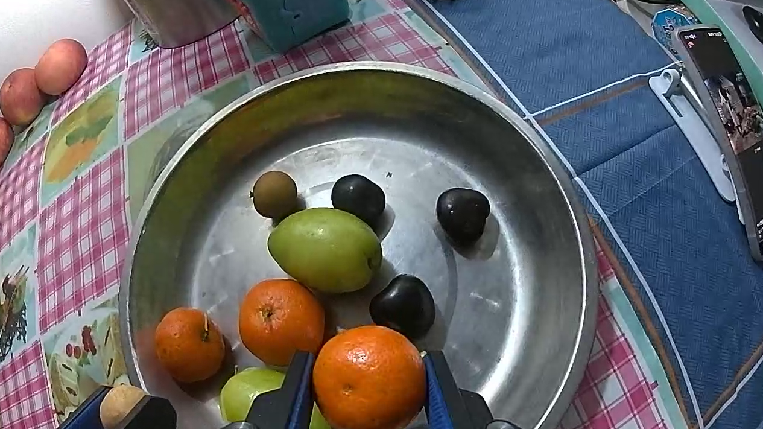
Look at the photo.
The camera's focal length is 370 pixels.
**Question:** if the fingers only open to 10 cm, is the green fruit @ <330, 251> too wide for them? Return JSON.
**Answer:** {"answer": false}

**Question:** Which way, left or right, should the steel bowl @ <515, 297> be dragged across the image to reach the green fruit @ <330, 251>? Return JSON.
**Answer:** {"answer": "left"}

